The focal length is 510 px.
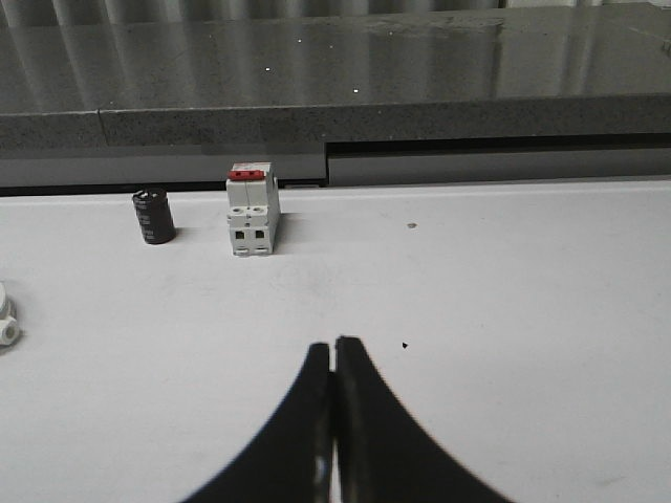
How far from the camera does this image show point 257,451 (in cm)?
7.3

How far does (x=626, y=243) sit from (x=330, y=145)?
30.4cm

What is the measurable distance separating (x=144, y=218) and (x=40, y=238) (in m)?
0.119

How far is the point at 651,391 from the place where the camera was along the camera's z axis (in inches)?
12.26

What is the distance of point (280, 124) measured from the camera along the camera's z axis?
52.7cm

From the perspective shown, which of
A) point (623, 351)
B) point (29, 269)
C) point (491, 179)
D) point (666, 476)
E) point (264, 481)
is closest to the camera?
point (264, 481)

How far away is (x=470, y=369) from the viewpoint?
333 millimetres

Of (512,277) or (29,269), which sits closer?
(512,277)

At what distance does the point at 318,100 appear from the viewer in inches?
20.98

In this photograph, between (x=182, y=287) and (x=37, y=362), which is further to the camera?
(x=182, y=287)

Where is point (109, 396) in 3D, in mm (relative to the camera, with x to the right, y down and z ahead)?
(-141, 99, 329)

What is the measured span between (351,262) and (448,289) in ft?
0.283

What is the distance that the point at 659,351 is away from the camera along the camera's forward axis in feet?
1.113

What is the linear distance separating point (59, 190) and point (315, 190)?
29.9cm

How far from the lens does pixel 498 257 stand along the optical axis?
0.442 m

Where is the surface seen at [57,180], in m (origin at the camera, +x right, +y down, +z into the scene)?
(-0.312, -0.067, 0.591)

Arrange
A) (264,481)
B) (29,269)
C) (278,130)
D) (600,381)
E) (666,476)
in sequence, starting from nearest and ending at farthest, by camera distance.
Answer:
(264,481), (666,476), (600,381), (29,269), (278,130)

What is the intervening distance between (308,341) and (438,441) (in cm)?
11.4

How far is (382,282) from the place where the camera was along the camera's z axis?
16.43 inches

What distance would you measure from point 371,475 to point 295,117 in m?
0.484

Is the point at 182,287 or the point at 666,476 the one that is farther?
the point at 182,287

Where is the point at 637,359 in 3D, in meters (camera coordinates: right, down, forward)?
(0.196, 0.077, 0.334)

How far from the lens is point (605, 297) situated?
39.0 cm
